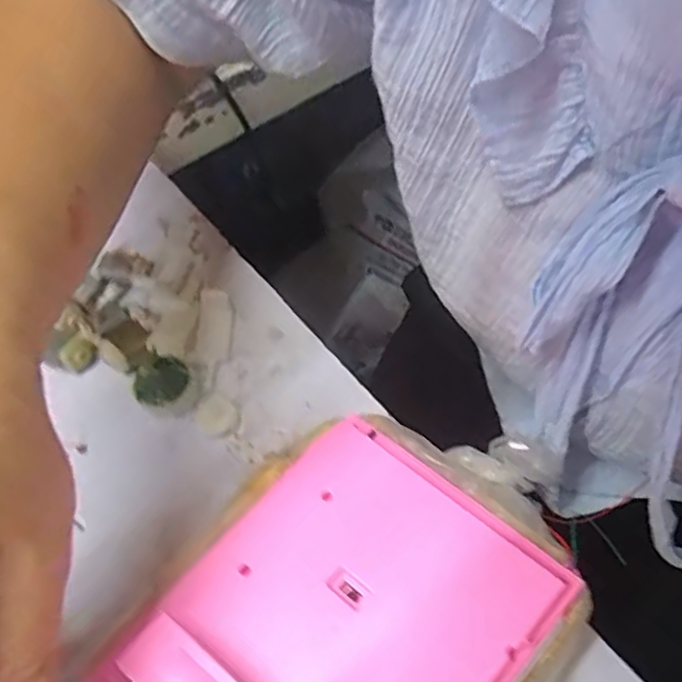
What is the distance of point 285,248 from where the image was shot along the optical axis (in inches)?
41.89

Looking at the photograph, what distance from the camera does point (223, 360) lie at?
15.38 inches

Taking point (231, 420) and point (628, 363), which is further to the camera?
point (231, 420)

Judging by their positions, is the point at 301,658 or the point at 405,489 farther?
the point at 405,489

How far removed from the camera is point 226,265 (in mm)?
433

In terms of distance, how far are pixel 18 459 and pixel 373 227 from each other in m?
0.747

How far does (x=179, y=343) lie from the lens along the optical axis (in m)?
0.396

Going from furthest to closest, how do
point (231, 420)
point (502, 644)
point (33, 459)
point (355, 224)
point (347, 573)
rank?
point (355, 224) → point (231, 420) → point (347, 573) → point (502, 644) → point (33, 459)

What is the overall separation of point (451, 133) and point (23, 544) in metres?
0.208

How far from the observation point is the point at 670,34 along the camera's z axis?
18.9cm

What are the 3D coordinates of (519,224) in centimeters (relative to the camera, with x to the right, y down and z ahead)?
(7.2, -4.4, 26.8)

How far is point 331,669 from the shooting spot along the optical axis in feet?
0.760

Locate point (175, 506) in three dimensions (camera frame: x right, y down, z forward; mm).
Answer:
(-84, 86, 341)

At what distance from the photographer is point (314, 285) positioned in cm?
91.0

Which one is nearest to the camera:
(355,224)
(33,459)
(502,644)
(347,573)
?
(33,459)

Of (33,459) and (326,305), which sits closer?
(33,459)

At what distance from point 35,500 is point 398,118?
19.1cm

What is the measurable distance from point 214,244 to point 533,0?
0.278 metres

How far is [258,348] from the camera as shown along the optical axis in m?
0.396

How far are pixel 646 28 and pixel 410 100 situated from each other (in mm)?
96

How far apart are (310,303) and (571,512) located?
60.0cm

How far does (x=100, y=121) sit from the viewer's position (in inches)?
11.99

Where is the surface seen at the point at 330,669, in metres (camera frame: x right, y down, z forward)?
(-0.004, 0.123, 0.232)
